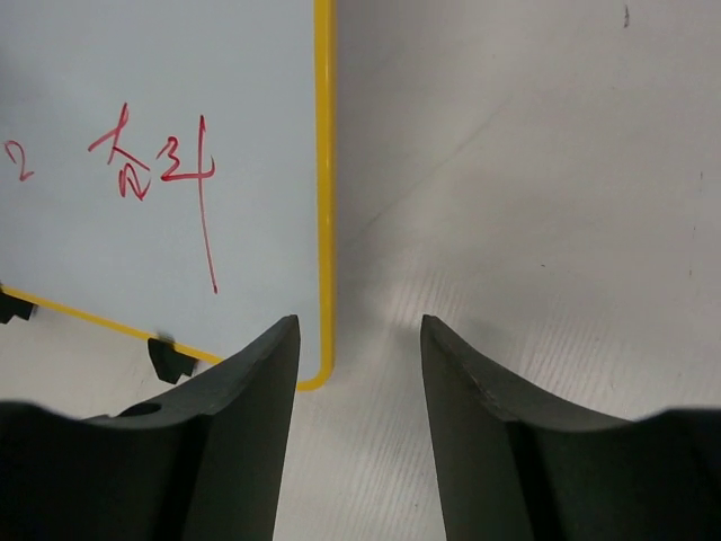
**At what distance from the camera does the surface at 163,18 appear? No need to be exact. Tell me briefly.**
The depth of the surface at 163,18 is 7 inches.

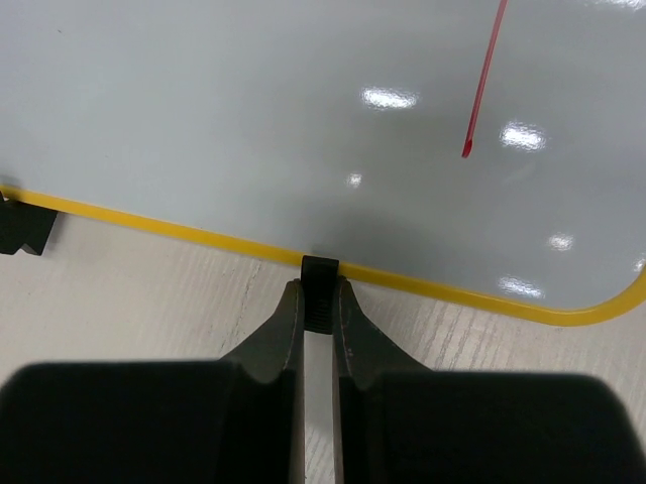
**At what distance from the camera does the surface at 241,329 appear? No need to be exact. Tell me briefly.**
The depth of the surface at 241,329 is 7 inches.

